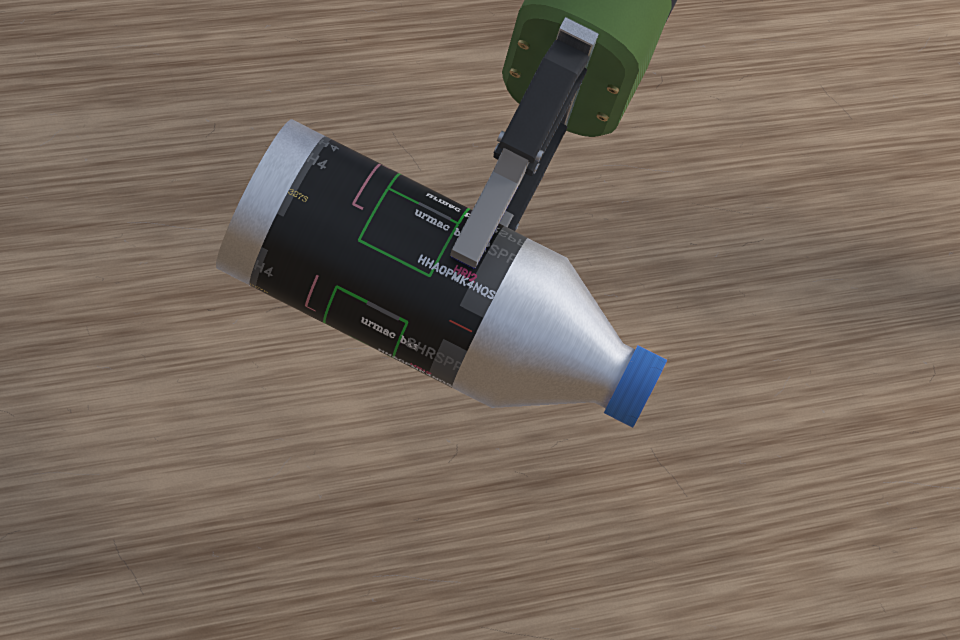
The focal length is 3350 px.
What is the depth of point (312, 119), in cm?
166.0
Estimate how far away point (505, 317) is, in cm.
128.8
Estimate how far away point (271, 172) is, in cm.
129.5
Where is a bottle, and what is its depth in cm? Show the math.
Location: (419, 297)
Edge pixels: (245, 189), (649, 393)
Apparent span = √((649 − 245)² + (393 − 189)²) = 453 px
Real span ≈ 17.6 cm
Distance from the camera = focal length × real span / apparent span = 3350 × 17.6 / 453 = 130.2 cm
